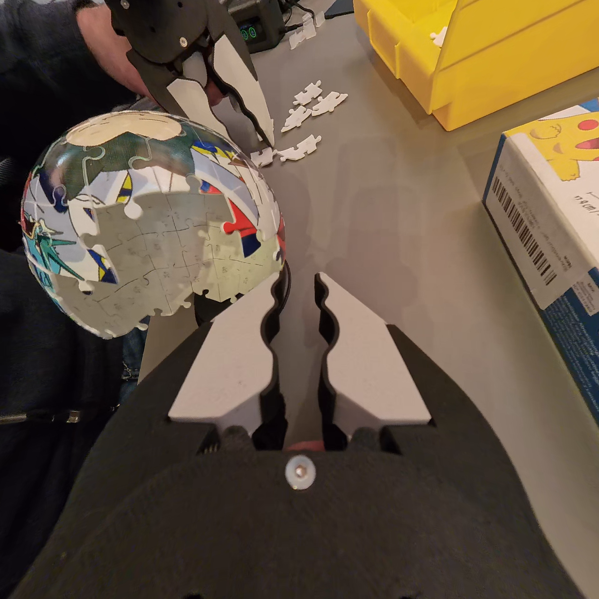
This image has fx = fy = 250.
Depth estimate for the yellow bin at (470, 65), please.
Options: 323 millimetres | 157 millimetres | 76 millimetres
157 millimetres
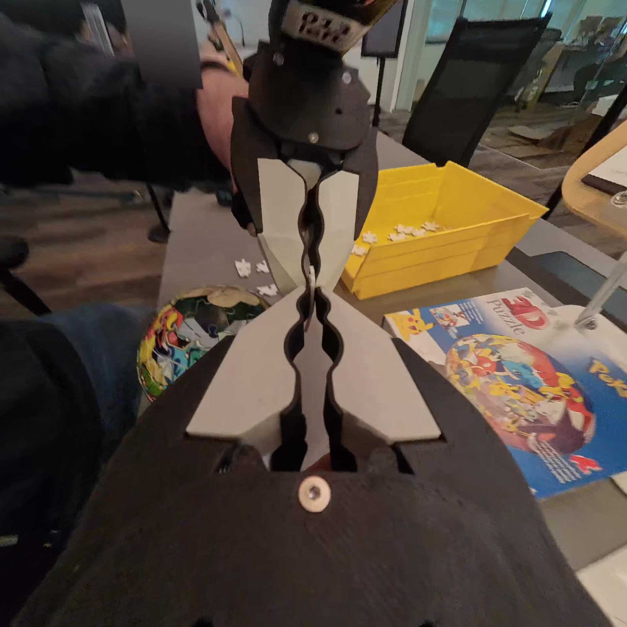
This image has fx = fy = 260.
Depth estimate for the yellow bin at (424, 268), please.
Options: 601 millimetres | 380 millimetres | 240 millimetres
380 millimetres
